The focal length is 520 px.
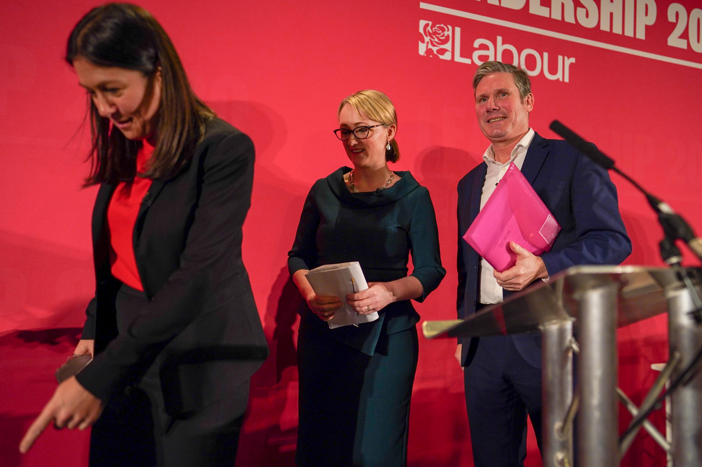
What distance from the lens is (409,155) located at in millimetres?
2566

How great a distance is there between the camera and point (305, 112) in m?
2.34

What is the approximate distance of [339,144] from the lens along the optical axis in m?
2.42

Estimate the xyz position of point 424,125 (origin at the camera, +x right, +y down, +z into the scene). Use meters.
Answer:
(0.37, -0.55, 2.60)

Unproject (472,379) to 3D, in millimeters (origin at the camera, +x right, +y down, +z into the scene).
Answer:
(450, 540, 1904)

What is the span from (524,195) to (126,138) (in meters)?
1.12

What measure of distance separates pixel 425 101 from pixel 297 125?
0.70 m

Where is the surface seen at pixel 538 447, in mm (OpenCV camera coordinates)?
(976, 1117, 2684)

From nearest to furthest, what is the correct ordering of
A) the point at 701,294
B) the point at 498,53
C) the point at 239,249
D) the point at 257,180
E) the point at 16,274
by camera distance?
the point at 701,294 → the point at 239,249 → the point at 16,274 → the point at 257,180 → the point at 498,53

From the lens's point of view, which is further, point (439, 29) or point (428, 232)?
point (439, 29)

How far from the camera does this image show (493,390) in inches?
72.4

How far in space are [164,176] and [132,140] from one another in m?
0.23

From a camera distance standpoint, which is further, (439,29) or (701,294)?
(439,29)

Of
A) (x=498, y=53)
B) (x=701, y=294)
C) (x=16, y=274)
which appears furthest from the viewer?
(x=498, y=53)

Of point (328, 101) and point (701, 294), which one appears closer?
point (701, 294)

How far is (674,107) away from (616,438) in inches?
120

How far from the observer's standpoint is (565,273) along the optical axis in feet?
2.36

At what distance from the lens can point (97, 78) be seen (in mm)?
1017

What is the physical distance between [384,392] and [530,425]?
142 cm

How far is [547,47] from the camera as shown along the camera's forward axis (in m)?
2.85

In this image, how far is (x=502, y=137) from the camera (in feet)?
6.53

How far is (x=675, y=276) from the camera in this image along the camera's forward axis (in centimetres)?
84

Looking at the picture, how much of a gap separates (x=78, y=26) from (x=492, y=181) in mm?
1503
